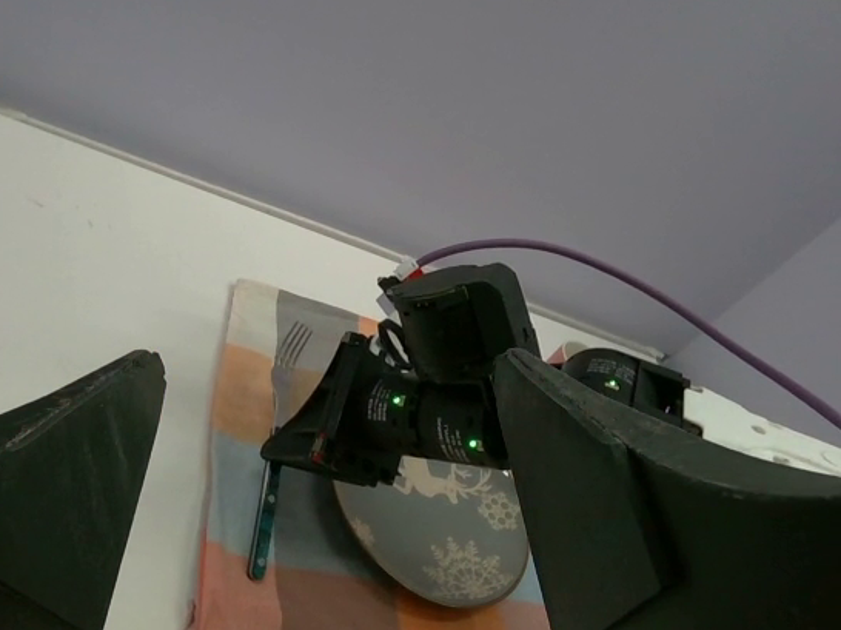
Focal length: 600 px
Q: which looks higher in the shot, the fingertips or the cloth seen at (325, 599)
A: the fingertips
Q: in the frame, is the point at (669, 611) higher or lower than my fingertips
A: lower
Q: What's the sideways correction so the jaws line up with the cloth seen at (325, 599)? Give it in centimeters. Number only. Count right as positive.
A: -1.4
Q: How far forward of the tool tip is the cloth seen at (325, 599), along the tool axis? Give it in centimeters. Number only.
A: 2.2
